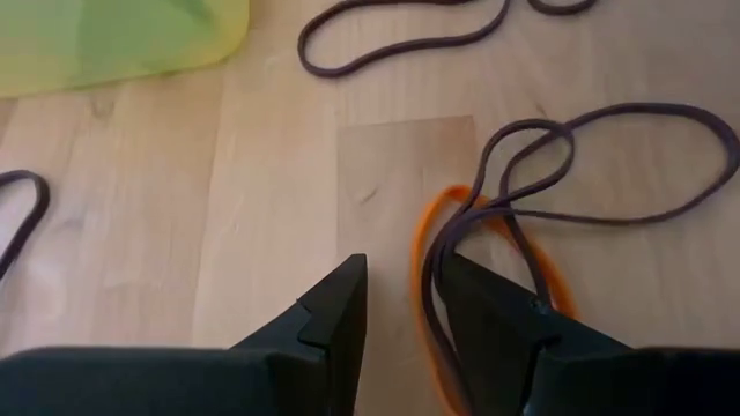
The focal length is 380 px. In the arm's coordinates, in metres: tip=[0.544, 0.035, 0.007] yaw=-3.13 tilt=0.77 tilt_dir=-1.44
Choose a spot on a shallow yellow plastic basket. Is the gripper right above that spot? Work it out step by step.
Shallow yellow plastic basket: pixel (75, 42)
Spot straight below the gripper: (408, 279)
Offset right in the image ~ -0.114 m
Offset up in the image ~ 0.081 m
Image right, in the arm's axes = (cos(yaw), sin(yaw)) = (cos(-3.13), sin(-3.13)) = (-1.000, -0.012)
Image up, in the arm's axes = (-sin(yaw), cos(yaw)) = (0.012, -1.000)
Move = offset right * image right + offset up * image up = -0.114 * (-1.000, -0.012) + 0.081 * (0.012, -1.000) = (0.115, -0.080) m
New position = tip + move = (0.544, 0.035) + (0.115, -0.080) = (0.659, -0.045) m
Length of the move = sqrt(0.115**2 + (-0.080)**2) = 0.140 m
Lined up (within 0.02 m)? 0.140 >= 0.02, so no
